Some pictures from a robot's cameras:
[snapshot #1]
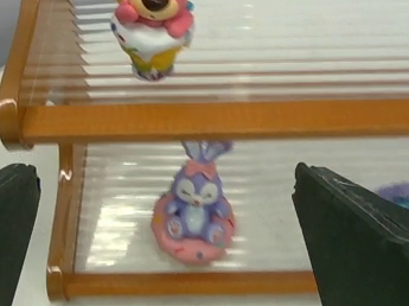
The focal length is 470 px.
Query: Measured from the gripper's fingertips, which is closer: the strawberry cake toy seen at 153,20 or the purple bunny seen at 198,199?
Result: strawberry cake toy
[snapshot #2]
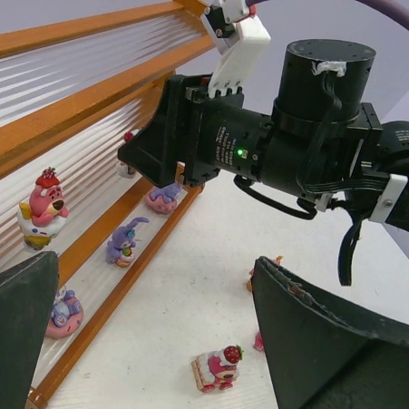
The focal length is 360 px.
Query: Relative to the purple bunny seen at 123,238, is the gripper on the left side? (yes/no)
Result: No.
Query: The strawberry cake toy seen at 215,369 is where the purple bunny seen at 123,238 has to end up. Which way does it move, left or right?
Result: right
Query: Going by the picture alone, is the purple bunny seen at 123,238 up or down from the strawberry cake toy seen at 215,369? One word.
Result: up
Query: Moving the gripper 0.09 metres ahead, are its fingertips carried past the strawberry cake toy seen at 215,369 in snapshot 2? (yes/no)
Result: Yes.
